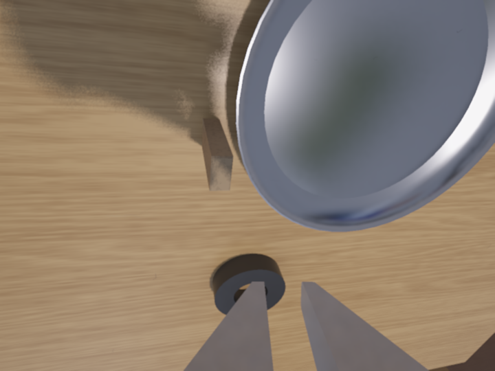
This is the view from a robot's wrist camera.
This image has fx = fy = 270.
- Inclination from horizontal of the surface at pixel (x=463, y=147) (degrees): 32
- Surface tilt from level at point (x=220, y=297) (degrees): 0
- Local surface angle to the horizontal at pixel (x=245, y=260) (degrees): 90
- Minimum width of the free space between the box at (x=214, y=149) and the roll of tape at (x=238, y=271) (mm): 109
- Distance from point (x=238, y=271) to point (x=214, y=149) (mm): 135
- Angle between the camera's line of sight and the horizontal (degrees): 56
